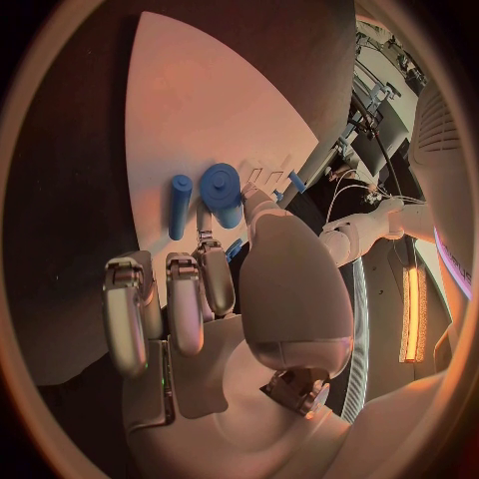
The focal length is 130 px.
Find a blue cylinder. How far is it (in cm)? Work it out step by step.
Location: (180, 205)
Endpoints: (177, 240), (182, 174)
Size in pixels = sqrt((182 - 177)^2 + (240 - 174)^2) = 66 px
Actual size: about 4.7 cm
Distance from the camera = focal length * actual size / size in pixels = 130 * 4.7 / 66 = 9.3 cm
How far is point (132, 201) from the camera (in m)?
0.069
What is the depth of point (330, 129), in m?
0.279
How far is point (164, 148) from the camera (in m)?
0.063
